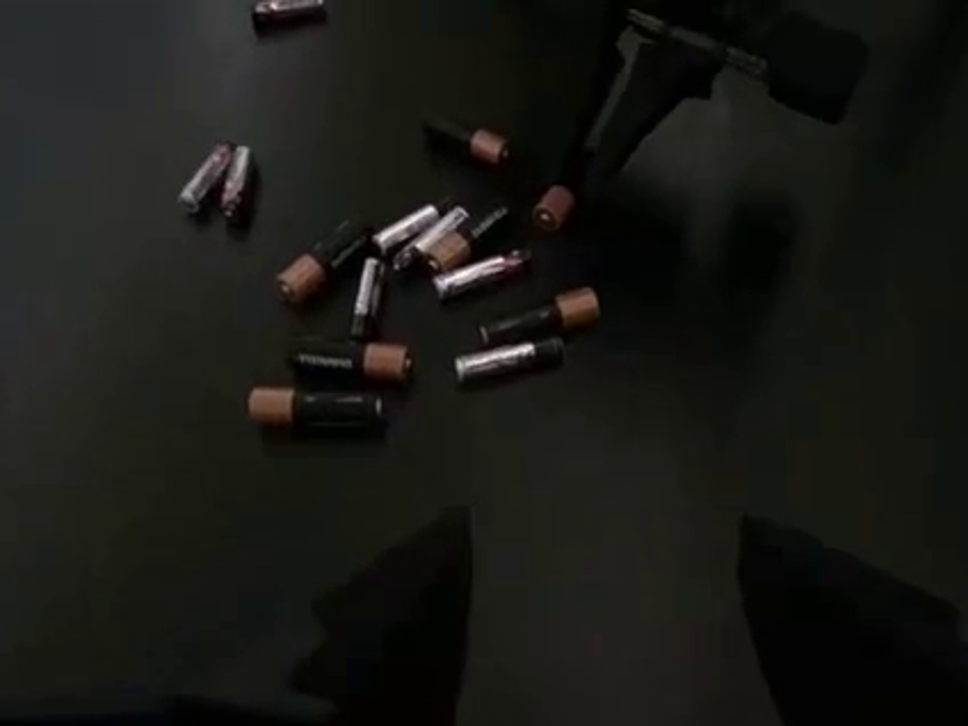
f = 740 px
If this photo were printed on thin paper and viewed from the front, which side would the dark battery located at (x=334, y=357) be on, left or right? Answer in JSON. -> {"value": "left"}
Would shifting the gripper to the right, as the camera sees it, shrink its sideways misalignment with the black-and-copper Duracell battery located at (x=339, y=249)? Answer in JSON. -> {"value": "no"}
